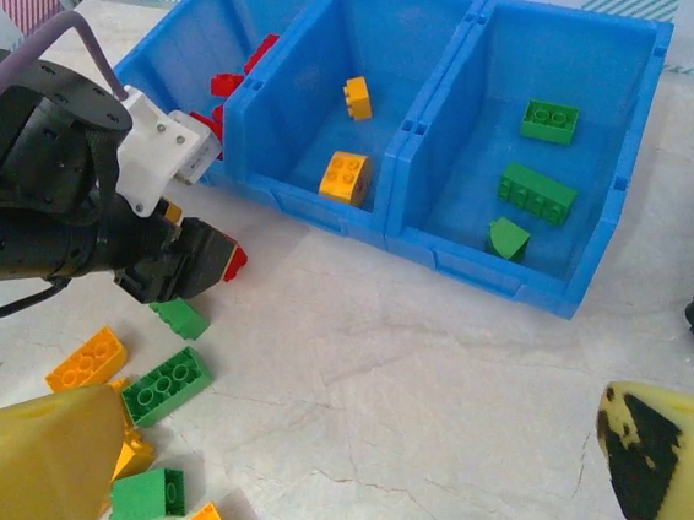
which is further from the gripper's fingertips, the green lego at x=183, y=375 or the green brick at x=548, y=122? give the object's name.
green brick
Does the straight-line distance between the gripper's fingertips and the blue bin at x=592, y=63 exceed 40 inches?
No
